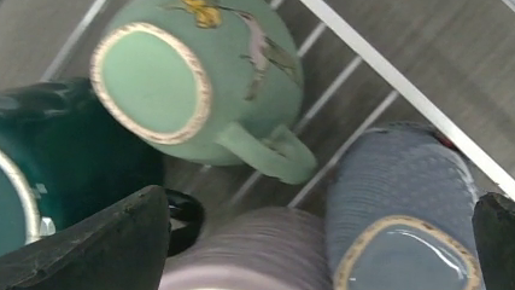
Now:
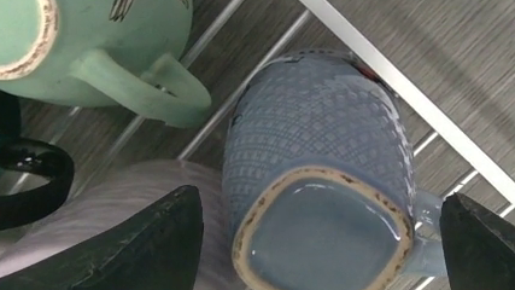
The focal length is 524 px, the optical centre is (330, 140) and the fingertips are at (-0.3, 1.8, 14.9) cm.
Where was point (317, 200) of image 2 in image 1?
[403, 243]
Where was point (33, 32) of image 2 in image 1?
[192, 109]
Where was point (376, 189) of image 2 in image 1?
[450, 235]
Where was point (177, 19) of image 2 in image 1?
[292, 97]
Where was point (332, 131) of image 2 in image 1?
[415, 189]
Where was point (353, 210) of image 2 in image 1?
[432, 252]
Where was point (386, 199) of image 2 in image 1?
[458, 244]
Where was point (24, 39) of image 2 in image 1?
[186, 114]
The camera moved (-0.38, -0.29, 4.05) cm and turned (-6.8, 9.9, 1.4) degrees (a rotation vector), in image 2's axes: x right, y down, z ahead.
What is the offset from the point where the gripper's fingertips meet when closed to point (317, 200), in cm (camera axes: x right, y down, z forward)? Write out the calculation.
Match in image 1: (403, 243)
Lens distortion: small
Without the rotation = (403, 243) rotated by (6.8, -9.9, -1.4) degrees = (313, 178)
Shift in y = 178 - 200 = -22 px
Pixels from centre = 178 - 140 = 38 px
Depth = (focal length * move down - pixels from centre * move ahead) / shift = (524 * (-0.29) - 38 * 4.05) / (-22) = (-151.96 - 153.9) / (-22) = -305.86 / (-22) = 13.9 cm
Right of the camera = (x - centre x) * depth / focal length = (317 - 330) * 13.9 / 524 = -0.3 cm
Down from the camera = (y - centre y) * depth / focal length = (200 - 140) * 13.9 / 524 = 1.6 cm
Offset = (right, down, depth) - fingertips = (-0.3, 1.6, 13.9) - (-0.3, 1.8, 14.9) = (0.0, -0.2, -1.0) cm
Is that point where the fingertips would close? yes
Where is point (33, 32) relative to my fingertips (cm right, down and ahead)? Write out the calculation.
Match in image 1: (192, 109)
Lens distortion: small
Without the rotation = (192, 109) rotated by (6.8, -9.9, -1.4) degrees = (85, 46)
Shift in x = 85 - 33 = 52 px
Pixels from centre = 85 - 330 = -245 px
Depth = (focal length * move right - pixels from centre * move ahead) / shift = (524 * (-0.38) - (-245) * 4.05) / 52 = (-199.12 - (-992.25)) / 52 = 793.13 / 52 = 15.3 cm
Right of the camera = (x - centre x) * depth / focal length = (33 - 330) * 15.3 / 524 = -8.7 cm
Down from the camera = (y - centre y) * depth / focal length = (32 - 140) * 15.3 / 524 = -3.2 cm
Offset = (right, down, depth) - fingertips = (-8.7, -3.2, 15.3) - (-0.3, 1.8, 14.9) = (-8.4, -5.0, 0.4) cm
Is that point where the fingertips would close? no
